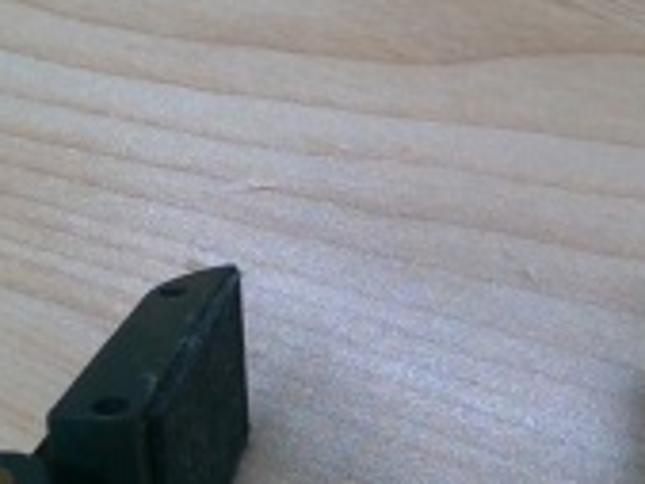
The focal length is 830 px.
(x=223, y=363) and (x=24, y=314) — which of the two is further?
(x=24, y=314)

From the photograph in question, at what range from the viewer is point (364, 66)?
0.143 metres

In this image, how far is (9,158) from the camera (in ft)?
0.453

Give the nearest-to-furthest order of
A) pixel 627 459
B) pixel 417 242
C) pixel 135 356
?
pixel 135 356 < pixel 627 459 < pixel 417 242

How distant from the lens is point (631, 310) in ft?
0.378

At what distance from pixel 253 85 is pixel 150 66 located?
0.018 m

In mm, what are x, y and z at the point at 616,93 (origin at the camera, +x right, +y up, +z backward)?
(49, 25, -136)

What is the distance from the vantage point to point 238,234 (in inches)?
5.00

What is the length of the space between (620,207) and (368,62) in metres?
0.049

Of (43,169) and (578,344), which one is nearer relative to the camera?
(578,344)

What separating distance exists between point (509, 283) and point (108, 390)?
0.067 meters

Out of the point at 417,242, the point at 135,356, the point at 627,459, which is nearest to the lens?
the point at 135,356

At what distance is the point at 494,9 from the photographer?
5.85 inches

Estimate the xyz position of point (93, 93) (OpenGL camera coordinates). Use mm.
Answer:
(-38, 25, -144)

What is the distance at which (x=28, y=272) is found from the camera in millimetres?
126

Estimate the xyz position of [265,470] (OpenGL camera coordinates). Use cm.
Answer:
(-0.7, -3.0, -10.7)

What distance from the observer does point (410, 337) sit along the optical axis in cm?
11.6

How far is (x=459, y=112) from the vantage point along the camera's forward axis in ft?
0.448

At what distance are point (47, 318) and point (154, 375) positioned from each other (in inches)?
2.18

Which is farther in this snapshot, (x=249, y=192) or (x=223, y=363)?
(x=249, y=192)

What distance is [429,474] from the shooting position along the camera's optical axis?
0.105m

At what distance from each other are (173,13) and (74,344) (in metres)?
0.065
